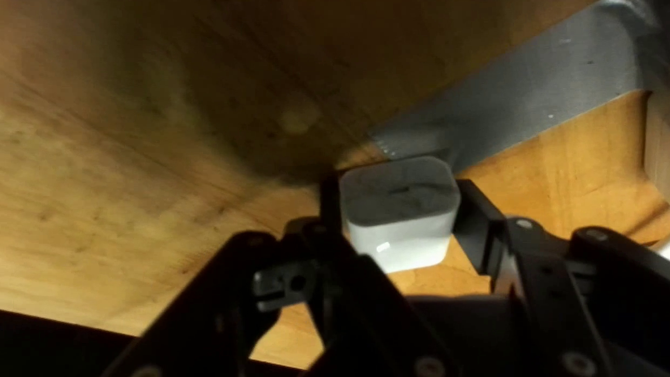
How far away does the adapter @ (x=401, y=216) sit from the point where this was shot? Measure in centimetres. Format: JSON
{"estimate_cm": 13.8}
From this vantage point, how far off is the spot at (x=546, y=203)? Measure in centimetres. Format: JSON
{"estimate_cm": 19.1}
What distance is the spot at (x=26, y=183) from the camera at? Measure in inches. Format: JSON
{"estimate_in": 5.3}
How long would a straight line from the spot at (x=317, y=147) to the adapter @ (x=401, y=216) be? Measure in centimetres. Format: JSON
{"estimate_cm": 3.8}
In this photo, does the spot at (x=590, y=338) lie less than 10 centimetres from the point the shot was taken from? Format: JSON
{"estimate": true}
